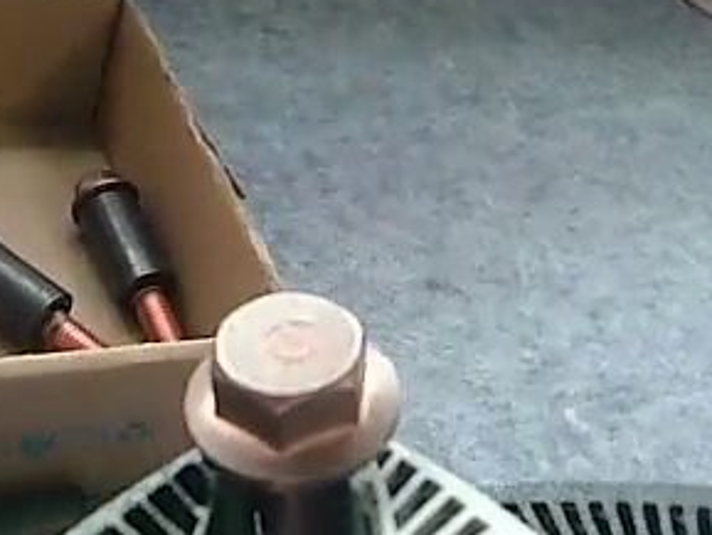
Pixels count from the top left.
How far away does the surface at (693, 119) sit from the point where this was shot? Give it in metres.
The camera is 0.500 metres from the surface at (693, 119).

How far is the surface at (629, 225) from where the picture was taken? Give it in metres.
Roughly 0.422 metres from the viewpoint.

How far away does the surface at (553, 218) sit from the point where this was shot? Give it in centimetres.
40.9 centimetres from the camera.

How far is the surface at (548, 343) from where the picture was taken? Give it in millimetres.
I'd say 357 millimetres.

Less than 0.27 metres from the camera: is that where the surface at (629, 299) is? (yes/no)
No

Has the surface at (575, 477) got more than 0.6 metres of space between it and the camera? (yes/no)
No

